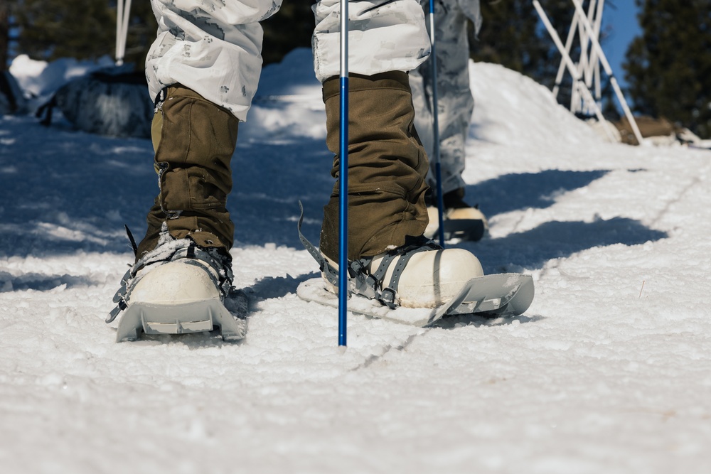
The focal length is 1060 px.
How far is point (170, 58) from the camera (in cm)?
207.9
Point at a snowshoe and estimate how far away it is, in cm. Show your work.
Position in the image: (180, 293)
Opposite edges: (114, 295), (241, 293)
Apparent size = √((241 - 114)² + (295 - 293)²) = 127 px
Real size ≈ 22.8 cm
Distance = focal length × real size / apparent size = 1060 × 22.8 / 127 = 190.3 cm
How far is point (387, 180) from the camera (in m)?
2.107
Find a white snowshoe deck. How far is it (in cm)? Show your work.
Position in the image: (463, 303)
Opposite edges: (301, 297), (531, 297)
Apparent size = 531 - 301 = 230 px
Real size ≈ 43.3 cm
Distance = focal length × real size / apparent size = 1060 × 43.3 / 230 = 199.6 cm
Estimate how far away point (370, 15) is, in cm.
215.9
